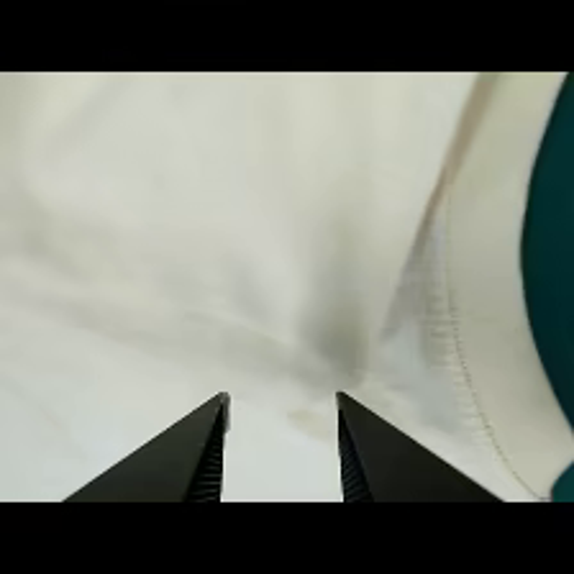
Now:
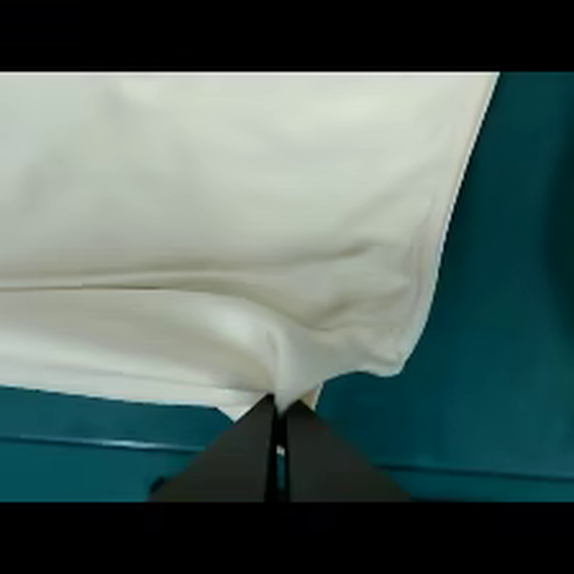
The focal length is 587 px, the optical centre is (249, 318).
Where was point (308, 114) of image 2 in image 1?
out of view
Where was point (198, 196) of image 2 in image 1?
out of view
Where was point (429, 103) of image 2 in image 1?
out of view
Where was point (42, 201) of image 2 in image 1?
out of view
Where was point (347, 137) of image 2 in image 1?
out of view
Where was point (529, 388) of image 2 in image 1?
out of view
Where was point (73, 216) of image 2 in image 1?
out of view
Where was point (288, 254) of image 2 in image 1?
out of view
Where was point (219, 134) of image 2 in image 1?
out of view
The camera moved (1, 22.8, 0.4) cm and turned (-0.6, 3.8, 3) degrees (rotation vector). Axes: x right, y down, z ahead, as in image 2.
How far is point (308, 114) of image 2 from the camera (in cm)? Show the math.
Same point in image 1: out of view, so can't triangulate
Depth by eye ≈ 26.3 cm
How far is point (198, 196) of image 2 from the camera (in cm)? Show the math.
Same point in image 1: out of view, so can't triangulate
Depth by eye ≈ 27.6 cm
